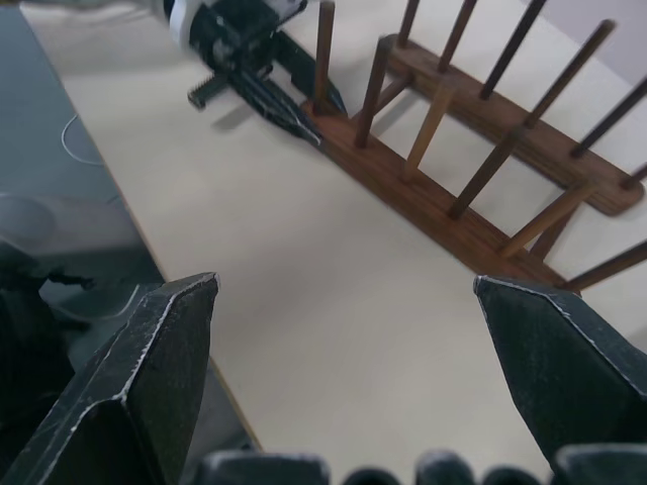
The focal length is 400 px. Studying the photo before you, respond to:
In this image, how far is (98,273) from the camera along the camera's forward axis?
44.9cm

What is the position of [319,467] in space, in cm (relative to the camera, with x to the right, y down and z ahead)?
(0.0, 2.9, 5.2)

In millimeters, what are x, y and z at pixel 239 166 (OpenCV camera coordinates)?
(-56, -54, 280)

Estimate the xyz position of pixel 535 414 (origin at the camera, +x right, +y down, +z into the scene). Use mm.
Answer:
(43, 34, 78)

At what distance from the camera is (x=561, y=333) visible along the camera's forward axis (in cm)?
7.1

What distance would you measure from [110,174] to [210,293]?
8.65 inches

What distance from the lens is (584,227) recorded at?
0.276m

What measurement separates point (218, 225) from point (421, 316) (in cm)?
14.0

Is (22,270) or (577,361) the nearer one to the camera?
(577,361)

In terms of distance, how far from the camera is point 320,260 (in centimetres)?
25.4

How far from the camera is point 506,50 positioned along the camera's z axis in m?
0.265

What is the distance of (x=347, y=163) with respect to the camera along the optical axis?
276mm

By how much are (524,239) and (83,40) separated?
1.205 feet

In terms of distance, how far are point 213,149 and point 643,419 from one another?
275 mm

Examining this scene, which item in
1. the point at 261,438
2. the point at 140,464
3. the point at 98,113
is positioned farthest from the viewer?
the point at 98,113

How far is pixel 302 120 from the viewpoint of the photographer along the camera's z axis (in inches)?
10.67

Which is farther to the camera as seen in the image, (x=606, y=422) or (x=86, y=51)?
(x=86, y=51)

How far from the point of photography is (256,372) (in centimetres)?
22.3

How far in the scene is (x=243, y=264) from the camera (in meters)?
0.250

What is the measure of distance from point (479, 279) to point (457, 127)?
231mm

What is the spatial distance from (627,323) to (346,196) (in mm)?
194

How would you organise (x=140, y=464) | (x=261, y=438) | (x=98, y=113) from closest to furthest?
(x=140, y=464) → (x=261, y=438) → (x=98, y=113)

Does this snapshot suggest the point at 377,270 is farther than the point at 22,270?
No
